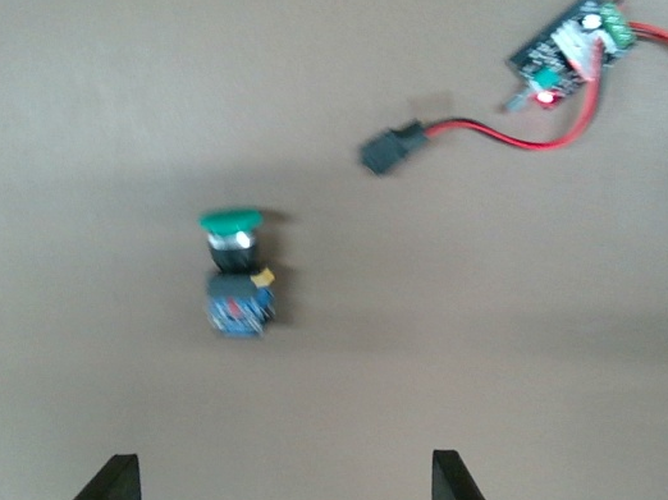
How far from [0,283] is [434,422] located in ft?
1.13

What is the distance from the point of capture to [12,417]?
16.06 inches

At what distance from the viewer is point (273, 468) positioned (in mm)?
365

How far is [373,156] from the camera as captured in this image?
0.947ft

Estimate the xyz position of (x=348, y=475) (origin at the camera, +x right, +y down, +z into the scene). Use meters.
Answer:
(0.011, 0.164, 0.353)

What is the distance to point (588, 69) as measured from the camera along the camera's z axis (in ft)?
0.85

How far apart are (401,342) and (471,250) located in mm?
75

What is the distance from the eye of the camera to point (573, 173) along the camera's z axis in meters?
0.28

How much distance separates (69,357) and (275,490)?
0.19 metres

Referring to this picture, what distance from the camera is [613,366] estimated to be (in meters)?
0.30

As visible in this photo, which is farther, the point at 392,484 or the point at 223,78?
the point at 392,484

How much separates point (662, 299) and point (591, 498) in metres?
0.14

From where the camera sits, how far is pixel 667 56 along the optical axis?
0.849 ft

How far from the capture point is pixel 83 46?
320 mm

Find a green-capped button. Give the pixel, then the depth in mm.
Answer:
(233, 279), 307 mm

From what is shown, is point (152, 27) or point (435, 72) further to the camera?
point (152, 27)

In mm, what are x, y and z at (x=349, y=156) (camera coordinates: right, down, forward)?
(9, -56, 302)

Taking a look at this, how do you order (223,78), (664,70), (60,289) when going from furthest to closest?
1. (60,289)
2. (223,78)
3. (664,70)
